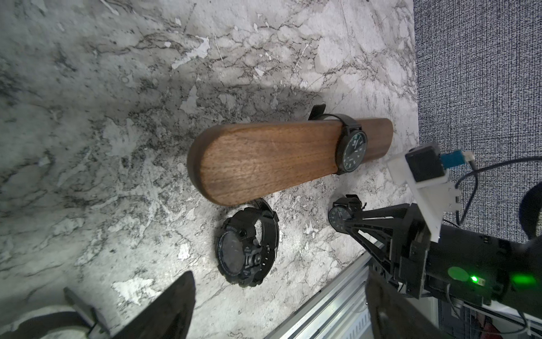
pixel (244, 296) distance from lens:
21 cm.
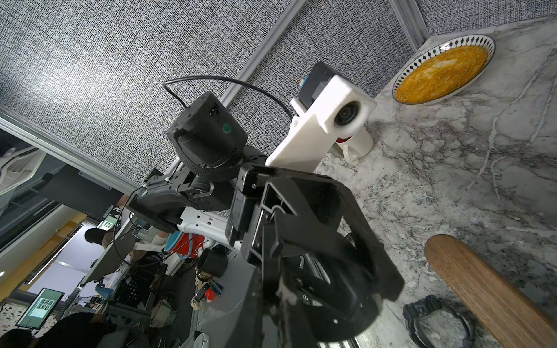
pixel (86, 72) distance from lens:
56 cm.
